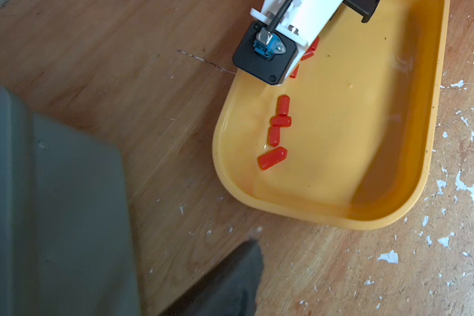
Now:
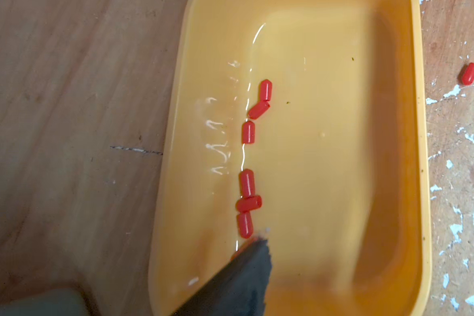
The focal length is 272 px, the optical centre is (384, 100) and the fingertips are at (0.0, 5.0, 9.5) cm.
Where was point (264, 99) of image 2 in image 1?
[310, 48]
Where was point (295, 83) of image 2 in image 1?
[337, 43]
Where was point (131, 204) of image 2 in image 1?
[181, 98]
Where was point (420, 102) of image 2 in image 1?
[437, 81]
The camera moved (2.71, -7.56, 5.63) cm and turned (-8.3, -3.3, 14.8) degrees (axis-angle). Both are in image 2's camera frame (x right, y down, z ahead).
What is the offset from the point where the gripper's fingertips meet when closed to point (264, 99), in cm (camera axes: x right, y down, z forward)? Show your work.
Match in image 1: (310, 48)
Lens distortion: small
Without the rotation = (310, 48) rotated by (8.3, 3.3, -14.8) degrees = (308, 27)
Disparity in y = 27 - 99 = -72 px
Pixels from centre = 27 - 100 = -73 px
Depth = (focal length * move down - pixels from centre * move ahead) / disparity = (272 * (-7.56) - (-73) * 5.63) / (-72) = (-2056.32 - (-410.99)) / (-72) = -1645.33 / (-72) = 22.9 cm
Right of the camera = (x - centre x) * depth / focal length = (264 - 384) * 22.9 / 272 = -10.1 cm
Down from the camera = (y - centre y) * depth / focal length = (99 - 100) * 22.9 / 272 = -0.1 cm
Offset = (right, down, depth) - fingertips = (-10.1, -0.1, 22.9) - (0.0, 5.0, 9.5) = (-10.1, -5.1, 13.4) cm
Between the fingers? no
